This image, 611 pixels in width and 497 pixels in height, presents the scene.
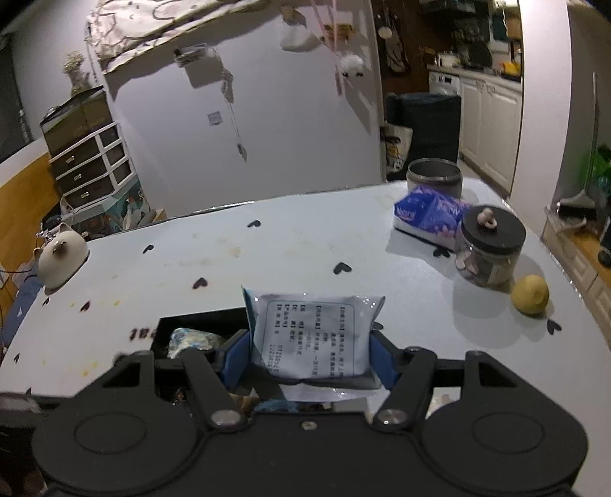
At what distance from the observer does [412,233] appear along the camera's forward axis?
0.455 metres

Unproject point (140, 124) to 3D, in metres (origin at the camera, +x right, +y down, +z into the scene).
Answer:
(-0.780, -0.645, 1.009)

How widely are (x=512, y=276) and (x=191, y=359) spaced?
438 mm

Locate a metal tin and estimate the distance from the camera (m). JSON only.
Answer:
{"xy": [434, 178], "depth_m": 0.477}

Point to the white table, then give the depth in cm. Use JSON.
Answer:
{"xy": [267, 252], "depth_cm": 49.3}

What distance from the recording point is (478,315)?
32.3cm

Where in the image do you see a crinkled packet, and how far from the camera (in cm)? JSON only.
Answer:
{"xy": [195, 340], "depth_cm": 27.3}

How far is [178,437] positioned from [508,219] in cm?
43.0

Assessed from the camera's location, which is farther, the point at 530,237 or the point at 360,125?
the point at 360,125

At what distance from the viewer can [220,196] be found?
1.279 metres

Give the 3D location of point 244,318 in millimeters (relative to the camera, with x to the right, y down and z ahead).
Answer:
(-77, 61, 316)

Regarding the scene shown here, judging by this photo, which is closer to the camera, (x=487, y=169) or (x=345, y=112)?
(x=345, y=112)

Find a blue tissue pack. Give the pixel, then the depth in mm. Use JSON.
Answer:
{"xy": [430, 216], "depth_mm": 419}

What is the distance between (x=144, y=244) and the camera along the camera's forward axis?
1.961ft

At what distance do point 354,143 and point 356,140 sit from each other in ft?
0.045

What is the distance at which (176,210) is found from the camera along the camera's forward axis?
1314 millimetres

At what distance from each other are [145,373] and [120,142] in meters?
1.397

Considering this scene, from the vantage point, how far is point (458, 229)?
37.0cm

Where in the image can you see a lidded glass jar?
(491, 247)

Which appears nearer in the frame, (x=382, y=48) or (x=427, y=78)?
(x=382, y=48)

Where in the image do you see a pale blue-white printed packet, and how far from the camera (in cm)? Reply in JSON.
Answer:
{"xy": [311, 335], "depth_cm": 12.7}

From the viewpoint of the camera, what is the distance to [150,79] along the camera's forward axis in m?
0.876

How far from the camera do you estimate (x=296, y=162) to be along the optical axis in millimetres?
1186
